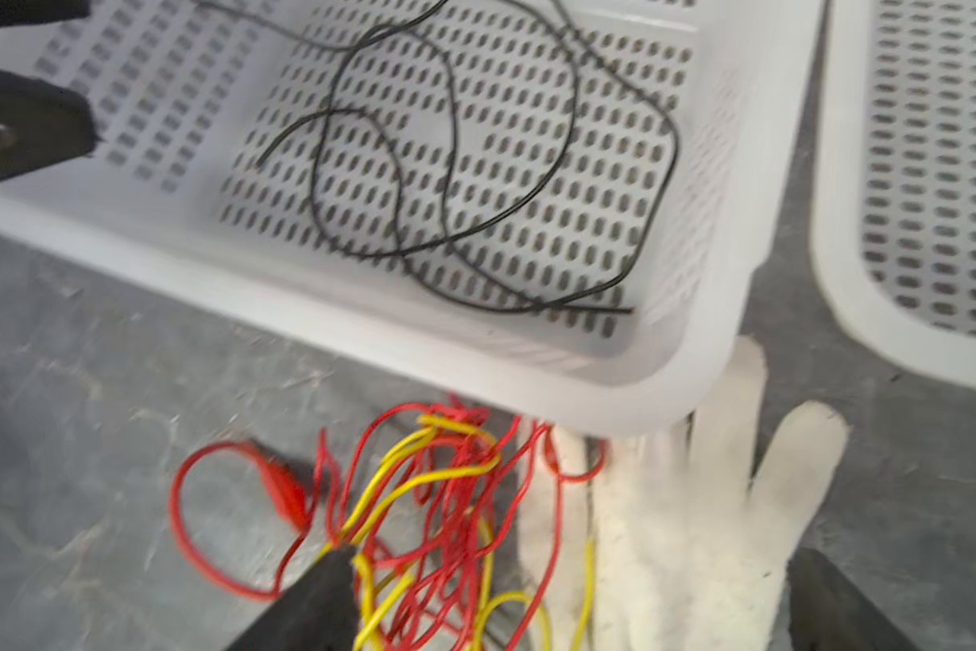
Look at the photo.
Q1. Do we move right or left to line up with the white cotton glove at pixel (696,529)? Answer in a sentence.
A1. The side of the gripper that the white cotton glove at pixel (696,529) is on is the right.

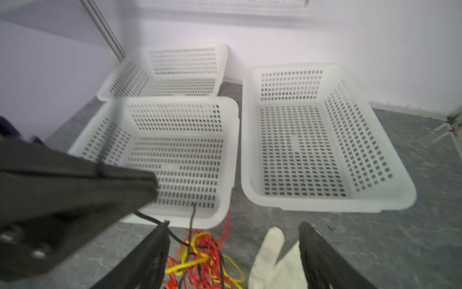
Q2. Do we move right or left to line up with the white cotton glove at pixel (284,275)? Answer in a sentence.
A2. The side of the gripper that the white cotton glove at pixel (284,275) is on is the right.

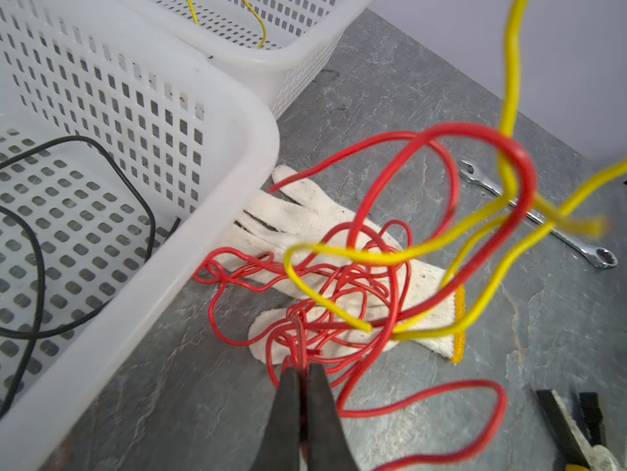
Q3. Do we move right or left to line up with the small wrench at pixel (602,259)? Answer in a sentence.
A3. The side of the gripper that the small wrench at pixel (602,259) is on is the right.

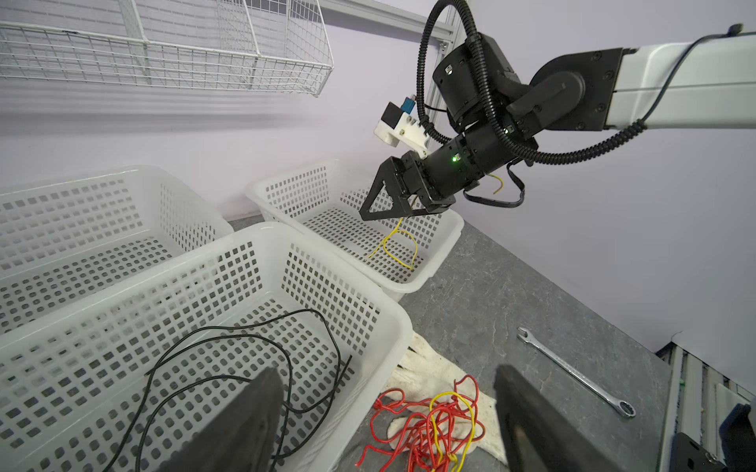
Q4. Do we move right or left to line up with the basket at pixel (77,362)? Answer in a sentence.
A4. The side of the gripper that the basket at pixel (77,362) is on is the left.

